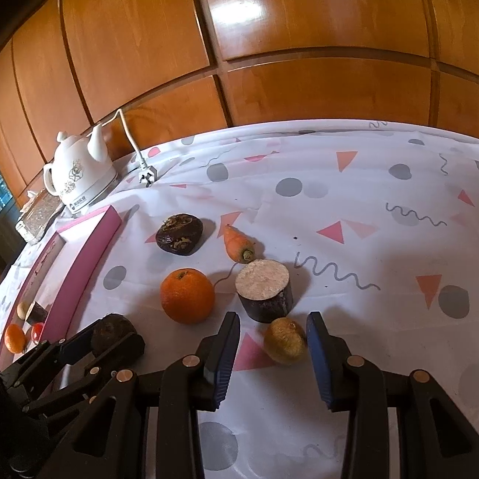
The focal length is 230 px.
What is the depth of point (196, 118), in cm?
37.6
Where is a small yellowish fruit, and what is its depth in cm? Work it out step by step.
Pixel: (285, 340)
Opposite edges: (269, 357), (300, 326)
Size in the image = √((300 - 269)² + (357 - 326)²) = 44 px
Real size ≈ 2.4 cm
Depth = focal length × real size / size in the image = 230 × 2.4 / 44 = 12.5 cm
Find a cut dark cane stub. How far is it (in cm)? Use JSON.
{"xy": [265, 290], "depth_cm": 13.4}
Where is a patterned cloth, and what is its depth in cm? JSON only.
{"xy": [406, 240], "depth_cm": 17.5}
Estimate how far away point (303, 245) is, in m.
0.188
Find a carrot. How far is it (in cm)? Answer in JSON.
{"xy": [238, 243], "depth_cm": 18.0}
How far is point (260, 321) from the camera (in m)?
0.147
